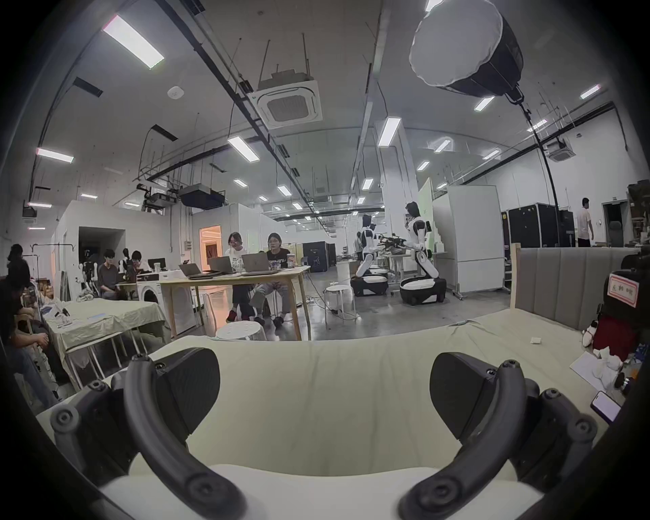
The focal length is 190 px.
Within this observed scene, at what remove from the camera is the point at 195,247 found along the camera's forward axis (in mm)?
6616

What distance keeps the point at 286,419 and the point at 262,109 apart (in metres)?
3.525

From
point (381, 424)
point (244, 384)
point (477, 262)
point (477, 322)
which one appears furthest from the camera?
point (477, 262)

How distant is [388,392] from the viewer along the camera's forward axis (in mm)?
452

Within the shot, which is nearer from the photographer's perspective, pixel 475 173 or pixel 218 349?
pixel 218 349

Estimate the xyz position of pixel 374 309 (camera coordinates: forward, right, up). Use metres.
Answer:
(2.706, 0.720, -0.718)

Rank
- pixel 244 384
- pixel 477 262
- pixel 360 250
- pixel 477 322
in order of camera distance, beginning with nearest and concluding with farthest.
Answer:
pixel 244 384 → pixel 477 322 → pixel 477 262 → pixel 360 250

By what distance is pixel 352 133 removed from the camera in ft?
18.489

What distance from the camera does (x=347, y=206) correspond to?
28.309 ft

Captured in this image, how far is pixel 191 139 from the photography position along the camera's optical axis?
4406 mm

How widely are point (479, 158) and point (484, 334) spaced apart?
9045mm

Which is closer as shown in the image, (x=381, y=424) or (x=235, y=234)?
(x=381, y=424)

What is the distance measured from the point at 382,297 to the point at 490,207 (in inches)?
96.83

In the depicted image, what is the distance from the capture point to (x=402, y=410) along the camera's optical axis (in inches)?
14.37

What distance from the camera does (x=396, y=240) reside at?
2.551m

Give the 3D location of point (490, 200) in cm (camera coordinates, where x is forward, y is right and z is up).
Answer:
(229.1, 269.3, 98.1)

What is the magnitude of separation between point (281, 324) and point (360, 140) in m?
5.310

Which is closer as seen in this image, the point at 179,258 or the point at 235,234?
the point at 235,234

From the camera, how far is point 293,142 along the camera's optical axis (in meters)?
6.067

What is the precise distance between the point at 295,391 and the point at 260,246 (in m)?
7.737

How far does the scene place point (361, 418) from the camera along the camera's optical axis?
367mm

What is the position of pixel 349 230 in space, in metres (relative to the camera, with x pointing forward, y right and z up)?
(8.072, 1.025, 1.271)

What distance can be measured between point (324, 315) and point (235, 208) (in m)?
5.700
